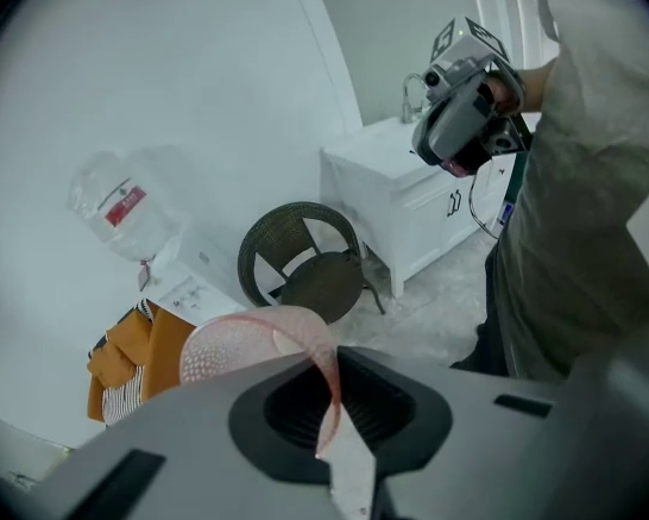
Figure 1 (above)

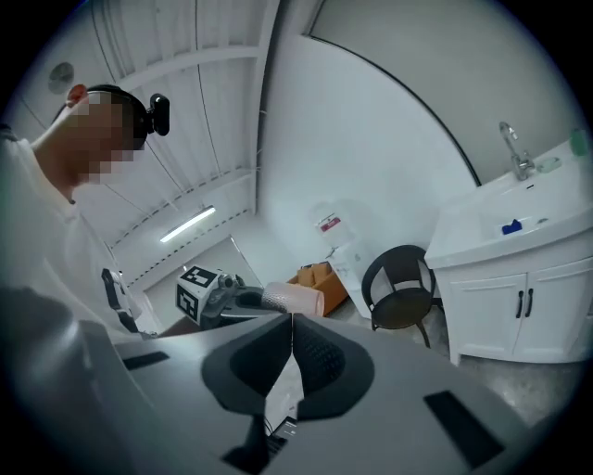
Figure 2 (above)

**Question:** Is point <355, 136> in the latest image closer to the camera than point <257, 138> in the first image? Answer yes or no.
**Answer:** no

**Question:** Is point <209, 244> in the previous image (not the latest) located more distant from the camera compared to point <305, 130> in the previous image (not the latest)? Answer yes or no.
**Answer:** yes

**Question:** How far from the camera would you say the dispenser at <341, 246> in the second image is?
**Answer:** 1.293 m

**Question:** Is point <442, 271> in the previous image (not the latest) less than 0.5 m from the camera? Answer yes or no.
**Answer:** no

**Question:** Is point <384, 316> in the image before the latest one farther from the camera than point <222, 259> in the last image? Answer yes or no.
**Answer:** no

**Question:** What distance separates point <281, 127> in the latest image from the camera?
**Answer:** 1.379 m

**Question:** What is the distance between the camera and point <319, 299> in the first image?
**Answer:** 0.793 m

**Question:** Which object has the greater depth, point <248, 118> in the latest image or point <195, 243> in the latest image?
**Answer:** point <195, 243> in the latest image

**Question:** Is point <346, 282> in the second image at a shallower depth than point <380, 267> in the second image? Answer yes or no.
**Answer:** no

